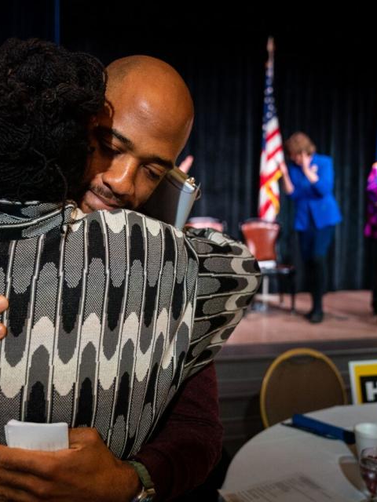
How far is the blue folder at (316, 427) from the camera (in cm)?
180.2
